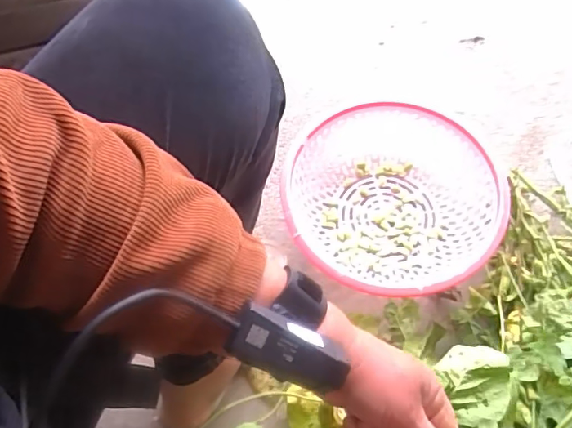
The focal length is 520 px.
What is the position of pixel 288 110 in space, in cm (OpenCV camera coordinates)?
(0.5, -16.6, 84.5)

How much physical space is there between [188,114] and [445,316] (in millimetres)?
457

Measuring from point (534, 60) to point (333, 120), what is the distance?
0.406 metres

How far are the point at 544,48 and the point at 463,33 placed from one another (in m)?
0.137

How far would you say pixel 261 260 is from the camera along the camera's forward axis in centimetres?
34.5

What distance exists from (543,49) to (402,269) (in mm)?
488

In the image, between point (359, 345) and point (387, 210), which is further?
point (387, 210)

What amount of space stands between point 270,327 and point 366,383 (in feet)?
0.306

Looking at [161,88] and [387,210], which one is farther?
[387,210]

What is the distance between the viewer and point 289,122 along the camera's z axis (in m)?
0.837

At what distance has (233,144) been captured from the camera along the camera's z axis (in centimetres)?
39.3

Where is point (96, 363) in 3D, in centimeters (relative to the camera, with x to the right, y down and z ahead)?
(-12.5, 9.9, 34.7)

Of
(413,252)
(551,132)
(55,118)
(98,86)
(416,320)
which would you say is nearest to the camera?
(55,118)

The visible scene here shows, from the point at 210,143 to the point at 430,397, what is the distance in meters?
0.243

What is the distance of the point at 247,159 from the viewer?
41.0cm

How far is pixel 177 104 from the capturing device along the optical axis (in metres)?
0.369

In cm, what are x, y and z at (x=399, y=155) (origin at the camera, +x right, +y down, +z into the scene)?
(16.6, -8.5, 76.6)

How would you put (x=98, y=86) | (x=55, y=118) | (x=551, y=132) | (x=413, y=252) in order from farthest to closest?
(x=551, y=132), (x=413, y=252), (x=98, y=86), (x=55, y=118)

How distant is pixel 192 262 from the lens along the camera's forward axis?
12.20 inches

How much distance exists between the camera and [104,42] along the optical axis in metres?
0.368

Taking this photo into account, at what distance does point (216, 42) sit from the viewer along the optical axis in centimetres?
37.3

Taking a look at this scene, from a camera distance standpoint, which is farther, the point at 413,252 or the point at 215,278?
the point at 413,252

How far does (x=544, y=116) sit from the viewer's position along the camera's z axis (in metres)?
0.826
